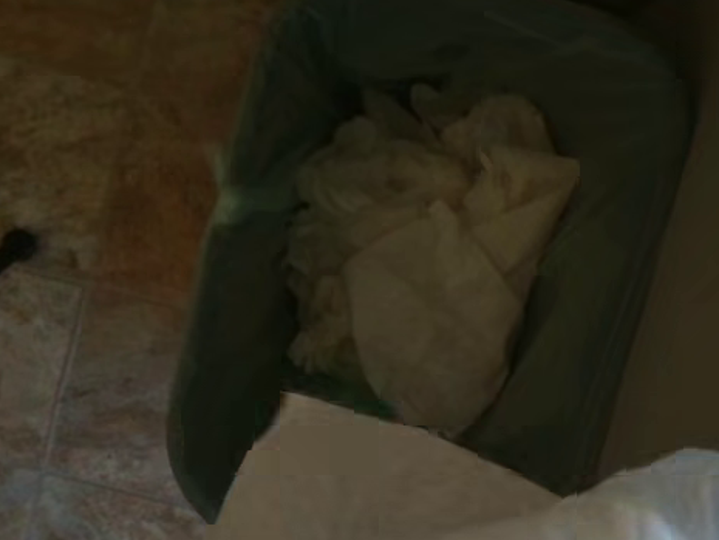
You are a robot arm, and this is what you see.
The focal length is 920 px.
> How far off is pixel (498, 434) from pixel (6, 296) (m)?
0.526
> Please estimate how far pixel (175, 529) lies from pixel (490, 150). In m, please.
0.531
> Depth-wise, pixel (25, 132) or pixel (498, 434): which comes first?
pixel (498, 434)
> Find the depth of pixel (101, 81). In m, please.
0.931
> depth from camera for pixel (490, 150)
In m, please.
0.747
> how far apart pixel (25, 132) and pixel (17, 73)
In m, please.
0.058
> Give me the range from the camera to pixel (17, 73). In m, please.
0.931
> What is the depth value of pixel (6, 296) (m)?
0.958
